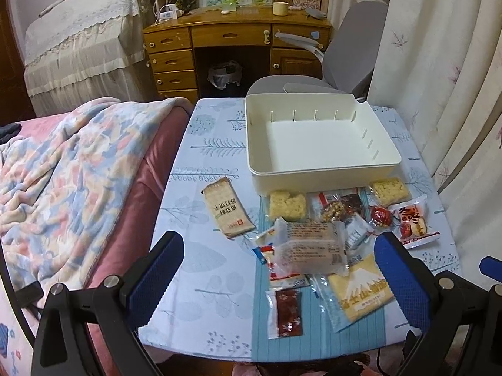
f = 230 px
Which direction, right or left, would you tug the red round sweet to get it nearer the middle of the image?
Left

After turning this image a quarter turn clockwise, is the small dark red sachet at (288, 312) below or above the red-and-white packet at (413, 220)?
Above

If someone meant to list the tan packet at (227, 207) and the red round sweet from right to left but mistakenly went left to right, which would they name first, the red round sweet or the tan packet at (227, 207)?
The tan packet

To move the yellow packet at (363, 292) farther from the middle of the picture, which way would it have to go, right or left?
Right

If this photo were flipped upside down, would the red-and-white packet at (413, 220) appear above the small dark red sachet at (288, 312)?
No

Looking through the camera, which side of the red-and-white packet at (413, 220) does the tan packet at (227, 207) sit on, right or left?
Left

